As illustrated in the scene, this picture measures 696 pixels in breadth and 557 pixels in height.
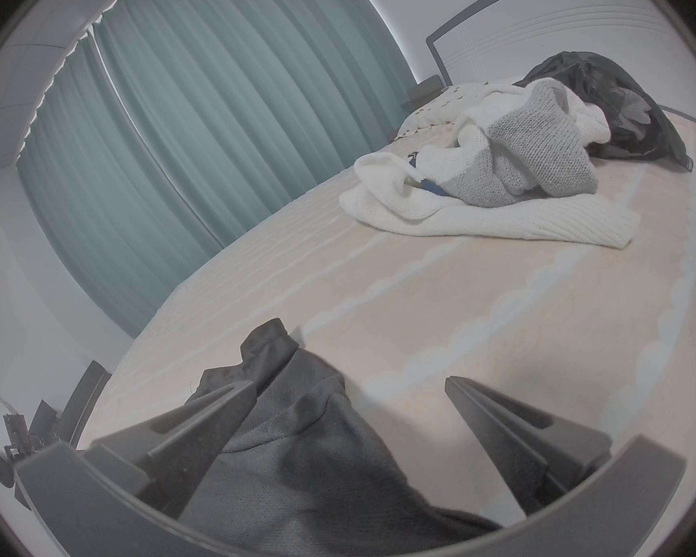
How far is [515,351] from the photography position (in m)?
0.080

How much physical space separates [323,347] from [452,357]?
88mm

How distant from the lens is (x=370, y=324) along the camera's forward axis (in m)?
0.141

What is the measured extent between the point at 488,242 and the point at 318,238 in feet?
0.821

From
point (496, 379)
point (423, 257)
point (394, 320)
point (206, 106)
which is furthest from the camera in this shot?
point (206, 106)

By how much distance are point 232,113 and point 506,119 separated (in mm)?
1459

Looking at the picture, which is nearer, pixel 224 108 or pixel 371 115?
pixel 224 108

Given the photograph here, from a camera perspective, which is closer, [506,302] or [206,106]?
[506,302]

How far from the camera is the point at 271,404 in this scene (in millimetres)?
116

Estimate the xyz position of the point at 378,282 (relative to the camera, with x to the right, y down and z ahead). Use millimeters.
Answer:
(25, 3, 172)

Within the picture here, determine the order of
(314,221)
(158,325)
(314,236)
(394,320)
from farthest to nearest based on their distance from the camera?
(158,325) → (314,221) → (314,236) → (394,320)

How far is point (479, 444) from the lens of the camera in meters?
0.061

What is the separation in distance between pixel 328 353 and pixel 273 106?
1434mm

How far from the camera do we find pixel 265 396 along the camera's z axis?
123 mm

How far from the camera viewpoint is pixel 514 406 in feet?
0.179

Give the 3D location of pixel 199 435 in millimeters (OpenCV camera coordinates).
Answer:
(-48, 50, 48)

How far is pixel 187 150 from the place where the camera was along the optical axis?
98.1cm

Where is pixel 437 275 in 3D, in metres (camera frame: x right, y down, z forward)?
(0.065, -0.002, 0.143)

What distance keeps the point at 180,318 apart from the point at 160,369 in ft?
0.676

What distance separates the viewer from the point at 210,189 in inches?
45.20

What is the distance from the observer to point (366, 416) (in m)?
0.094

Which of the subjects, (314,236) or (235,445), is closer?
(235,445)

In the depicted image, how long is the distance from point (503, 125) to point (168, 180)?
1.701 metres
